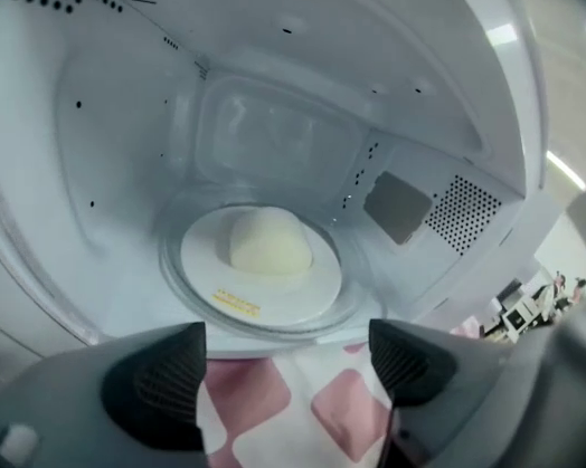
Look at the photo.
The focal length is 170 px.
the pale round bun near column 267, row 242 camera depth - 5.3 inches
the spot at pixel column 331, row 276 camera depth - 6.5 inches
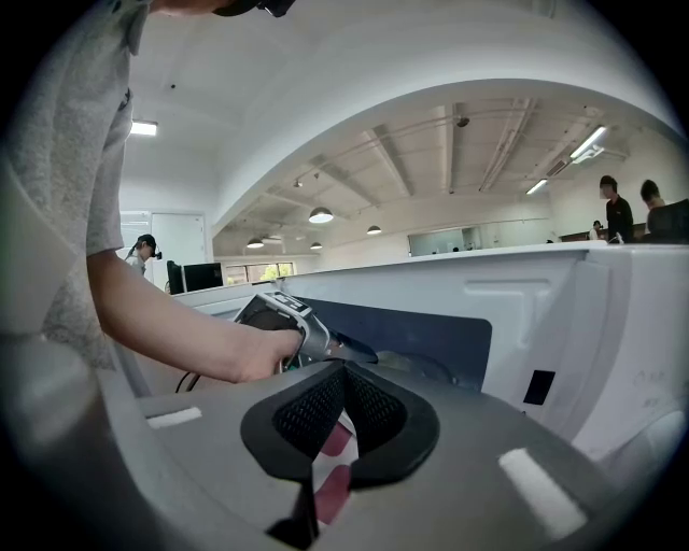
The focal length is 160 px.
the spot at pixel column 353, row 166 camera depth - 134.4 inches
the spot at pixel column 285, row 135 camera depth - 51.4 inches
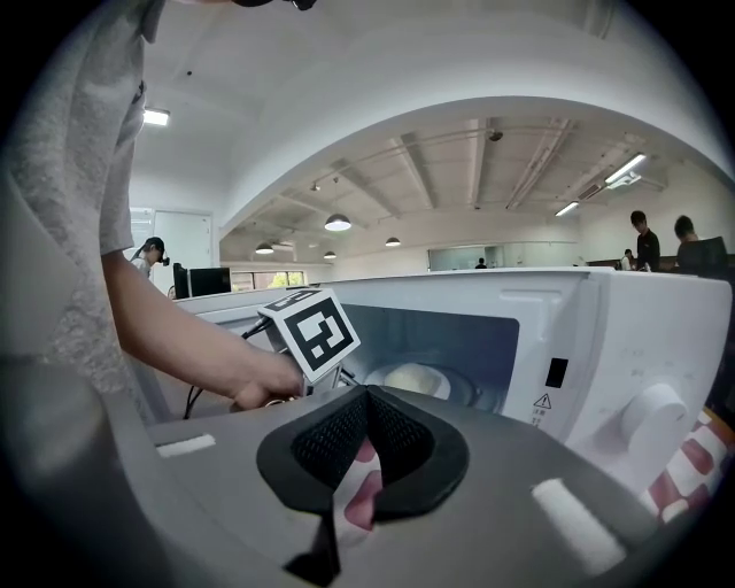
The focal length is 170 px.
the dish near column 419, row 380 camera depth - 10.5 inches
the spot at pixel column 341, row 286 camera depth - 9.6 inches
